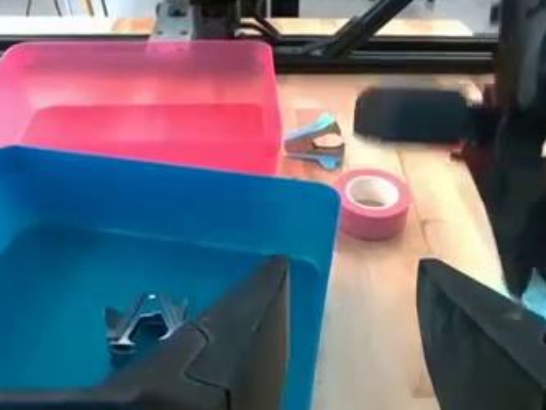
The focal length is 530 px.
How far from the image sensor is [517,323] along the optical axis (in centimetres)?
7.3

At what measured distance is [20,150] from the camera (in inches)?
15.33

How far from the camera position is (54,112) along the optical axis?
22.00 inches

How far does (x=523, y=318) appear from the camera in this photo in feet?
0.247

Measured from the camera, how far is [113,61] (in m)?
0.553

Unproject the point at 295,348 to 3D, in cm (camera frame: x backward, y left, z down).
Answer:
(-34.2, -1.5, 9.1)

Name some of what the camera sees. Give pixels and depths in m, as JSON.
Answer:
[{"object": "remover", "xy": [145, 320], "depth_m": 0.335}, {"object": "pink roll", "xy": [374, 202], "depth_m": 0.448}]

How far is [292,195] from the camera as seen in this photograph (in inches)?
14.67

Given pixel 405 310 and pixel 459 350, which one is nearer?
pixel 459 350

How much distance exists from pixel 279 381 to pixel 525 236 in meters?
0.194

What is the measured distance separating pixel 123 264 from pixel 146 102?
24.0 cm

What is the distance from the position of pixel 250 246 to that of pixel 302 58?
32.1cm

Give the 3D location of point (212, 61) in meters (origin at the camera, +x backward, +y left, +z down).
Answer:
(-0.558, 0.063, -0.151)

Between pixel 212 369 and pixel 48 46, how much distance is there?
552 mm

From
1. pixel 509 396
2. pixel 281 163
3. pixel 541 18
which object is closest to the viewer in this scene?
pixel 509 396

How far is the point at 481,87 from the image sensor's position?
0.626 m

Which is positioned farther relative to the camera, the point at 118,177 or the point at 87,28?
the point at 87,28

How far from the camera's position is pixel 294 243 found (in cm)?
39.7
